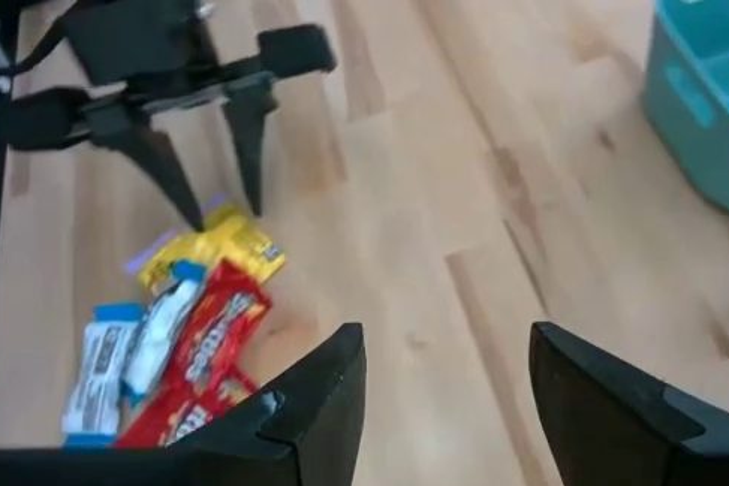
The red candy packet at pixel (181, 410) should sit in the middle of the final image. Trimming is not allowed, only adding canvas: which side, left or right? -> left
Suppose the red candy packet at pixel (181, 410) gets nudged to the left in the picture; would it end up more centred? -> no
